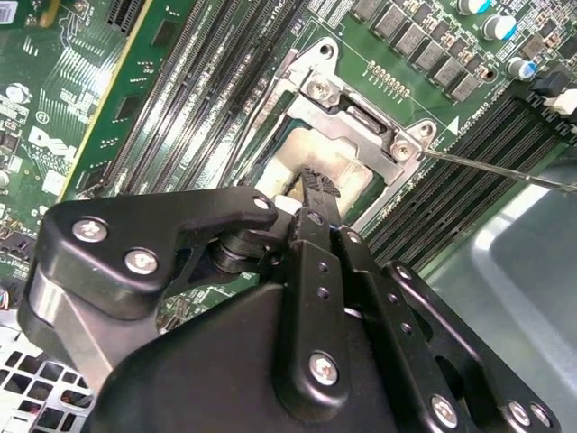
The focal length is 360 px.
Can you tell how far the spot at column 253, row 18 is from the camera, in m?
0.131 m.

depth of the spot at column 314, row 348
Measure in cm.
6.5 cm.

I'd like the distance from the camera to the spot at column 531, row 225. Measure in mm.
168 mm.

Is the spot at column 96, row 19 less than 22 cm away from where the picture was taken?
Yes.

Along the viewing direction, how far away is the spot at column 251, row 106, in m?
0.148 m.

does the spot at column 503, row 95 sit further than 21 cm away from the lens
No.

